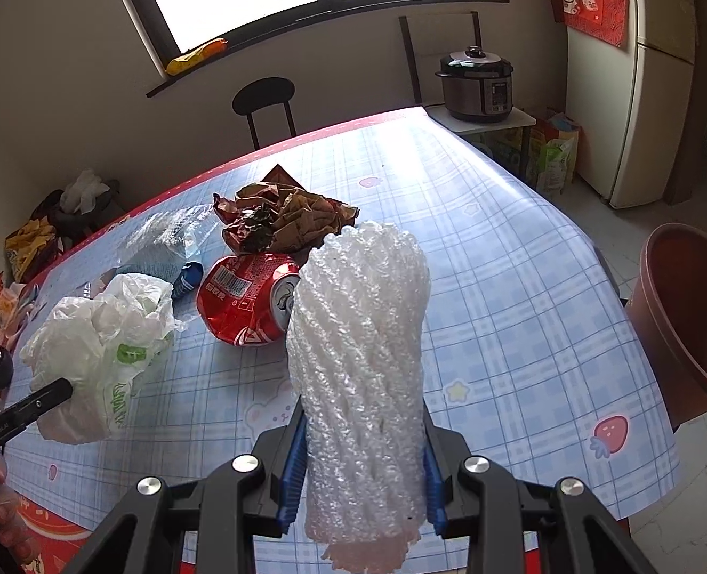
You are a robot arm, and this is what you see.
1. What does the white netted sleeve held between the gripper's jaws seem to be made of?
Plastic foam
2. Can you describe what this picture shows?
A gripper holds a white foam net sleeve above a table with a blue checked cloth, where a crushed red can, a crumpled brown wrapper and plastic bags are lying, with a cooker and a fridge in the background.
3. So is the spot at pixel [369, 161] further from the camera than 0.19 m, would you say? True or false?
true
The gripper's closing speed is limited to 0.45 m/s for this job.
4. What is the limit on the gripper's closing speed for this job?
The closing speed is limited to 0.45 m/s.
5. Check: the spot at pixel [529, 142] nearer than 0.5 m to camera? True or false?
false
6. Does the rice cooker located at [477, 82] or the crushed red can located at [248, 306] sit farther from the camera?
Comparing the crushed red can located at [248, 306] and the rice cooker located at [477, 82], the more distant object is the rice cooker.
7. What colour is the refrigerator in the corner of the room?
The refrigerator is white.
